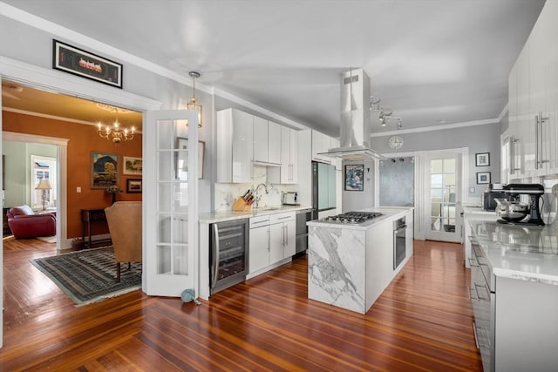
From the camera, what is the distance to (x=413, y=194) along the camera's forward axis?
624 centimetres

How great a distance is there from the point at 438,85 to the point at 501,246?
2950 mm

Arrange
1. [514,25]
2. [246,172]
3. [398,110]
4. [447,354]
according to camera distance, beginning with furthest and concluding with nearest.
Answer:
1. [398,110]
2. [246,172]
3. [514,25]
4. [447,354]

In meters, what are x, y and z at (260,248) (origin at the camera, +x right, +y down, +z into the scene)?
(-0.25, 0.85, 3.72)

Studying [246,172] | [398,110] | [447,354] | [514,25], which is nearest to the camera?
[447,354]

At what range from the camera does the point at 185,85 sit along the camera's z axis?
3553 mm

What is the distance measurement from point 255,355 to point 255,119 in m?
3.15

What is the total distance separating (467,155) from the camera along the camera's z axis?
5.74m

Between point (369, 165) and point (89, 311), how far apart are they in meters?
6.06

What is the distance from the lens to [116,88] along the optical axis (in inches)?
109

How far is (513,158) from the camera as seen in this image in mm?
2436

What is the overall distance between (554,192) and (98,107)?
626 centimetres

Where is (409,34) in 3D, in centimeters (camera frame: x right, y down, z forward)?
(120, -139, 252)

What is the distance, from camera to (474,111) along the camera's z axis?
16.6 ft

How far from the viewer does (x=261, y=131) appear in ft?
14.2

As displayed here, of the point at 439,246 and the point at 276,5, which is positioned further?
the point at 439,246

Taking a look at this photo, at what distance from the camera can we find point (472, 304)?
272cm

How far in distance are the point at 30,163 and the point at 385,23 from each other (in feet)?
32.7

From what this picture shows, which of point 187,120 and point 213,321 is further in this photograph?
point 187,120

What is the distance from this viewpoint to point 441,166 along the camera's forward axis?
609 centimetres

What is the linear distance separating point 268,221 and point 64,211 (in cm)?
451

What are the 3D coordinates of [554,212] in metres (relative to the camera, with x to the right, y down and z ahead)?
(2.38, 0.23, 2.37)
